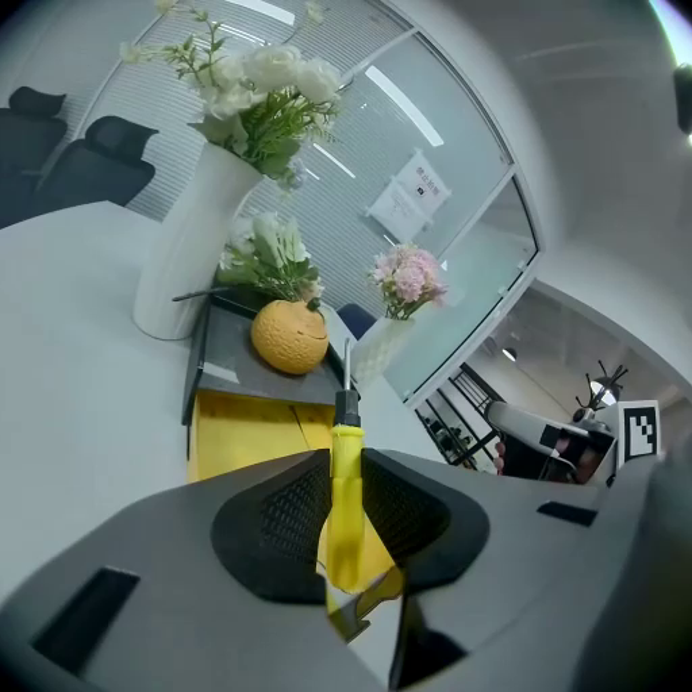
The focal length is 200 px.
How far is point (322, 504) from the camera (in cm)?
9.1
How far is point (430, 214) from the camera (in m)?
1.04
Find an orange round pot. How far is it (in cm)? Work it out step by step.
Position in the image: (288, 338)
Edges: (289, 300), (289, 375)
Span in the image = 375 - 300 = 75 px
True span ~ 8.7 cm
Depth = focal length * true span / span in the image = 200 * 8.7 / 75 = 23.2 cm
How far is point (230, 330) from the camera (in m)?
0.23
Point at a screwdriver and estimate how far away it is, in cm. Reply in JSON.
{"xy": [342, 472], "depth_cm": 10.2}
